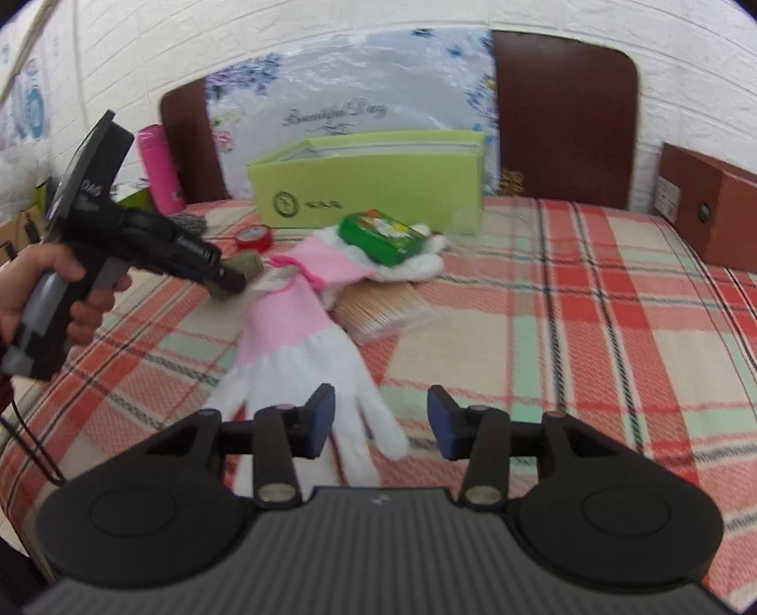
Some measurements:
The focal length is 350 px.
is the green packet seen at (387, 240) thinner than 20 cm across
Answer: yes
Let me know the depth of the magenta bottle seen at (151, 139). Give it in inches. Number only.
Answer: 20.5
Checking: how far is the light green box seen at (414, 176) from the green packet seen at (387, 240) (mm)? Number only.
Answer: 92
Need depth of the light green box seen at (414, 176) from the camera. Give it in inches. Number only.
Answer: 13.4
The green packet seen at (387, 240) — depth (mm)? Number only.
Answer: 297
